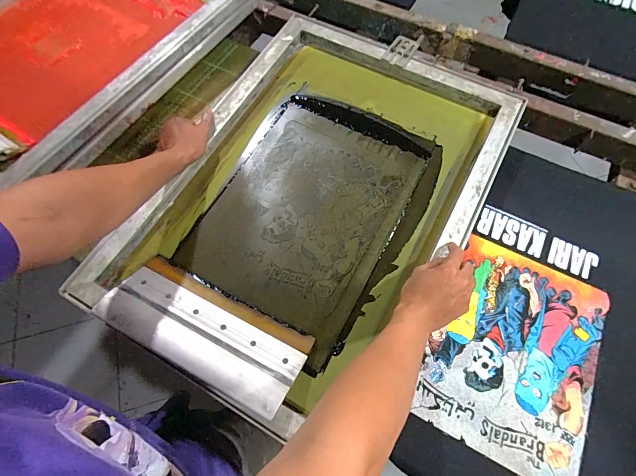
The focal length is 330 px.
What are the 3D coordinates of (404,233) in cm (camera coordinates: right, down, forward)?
(15.0, -0.8, 57.4)

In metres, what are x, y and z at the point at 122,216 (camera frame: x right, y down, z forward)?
(-0.248, -0.028, 0.423)

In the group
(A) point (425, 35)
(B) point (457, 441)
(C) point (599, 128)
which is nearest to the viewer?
(B) point (457, 441)

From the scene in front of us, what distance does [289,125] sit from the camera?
0.660 metres

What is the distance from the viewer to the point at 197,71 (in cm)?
73.4

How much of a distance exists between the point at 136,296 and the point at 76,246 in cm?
15.5

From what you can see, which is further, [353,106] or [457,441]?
[353,106]

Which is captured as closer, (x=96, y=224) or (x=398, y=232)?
(x=96, y=224)

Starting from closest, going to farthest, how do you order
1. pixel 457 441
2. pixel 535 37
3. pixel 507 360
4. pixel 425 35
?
pixel 457 441, pixel 507 360, pixel 425 35, pixel 535 37

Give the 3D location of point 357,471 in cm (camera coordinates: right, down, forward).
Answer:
(2.7, 16.0, 22.9)

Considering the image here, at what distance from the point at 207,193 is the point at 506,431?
599mm

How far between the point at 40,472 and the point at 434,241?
524mm

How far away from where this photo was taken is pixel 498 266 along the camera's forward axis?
0.570 m

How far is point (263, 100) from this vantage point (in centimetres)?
67.8

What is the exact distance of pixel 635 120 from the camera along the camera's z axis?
70.8cm

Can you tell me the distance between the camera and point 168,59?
642 mm

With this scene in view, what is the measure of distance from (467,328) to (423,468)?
206mm

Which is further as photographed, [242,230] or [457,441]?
[242,230]

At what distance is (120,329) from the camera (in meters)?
0.462

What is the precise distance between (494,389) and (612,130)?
1.851 ft

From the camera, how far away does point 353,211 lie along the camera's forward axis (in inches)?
23.39

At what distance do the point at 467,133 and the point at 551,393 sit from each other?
18.02 inches

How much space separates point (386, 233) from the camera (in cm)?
57.7
